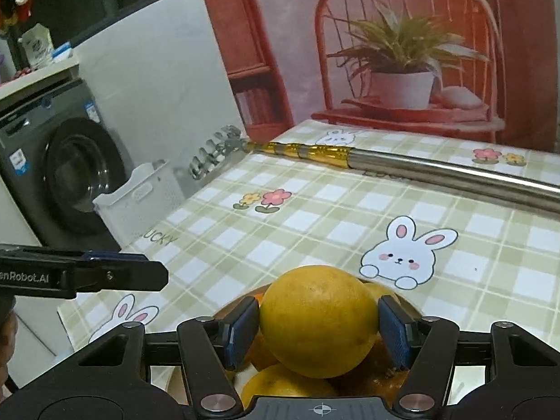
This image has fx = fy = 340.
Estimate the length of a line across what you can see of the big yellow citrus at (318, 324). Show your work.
Physical span ≈ 4.7 cm
Edges: (318, 265), (318, 379)
Span in pixels = 379 - 265 = 114 px
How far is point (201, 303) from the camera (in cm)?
32.2
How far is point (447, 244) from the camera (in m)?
0.314
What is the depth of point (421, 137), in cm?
52.5
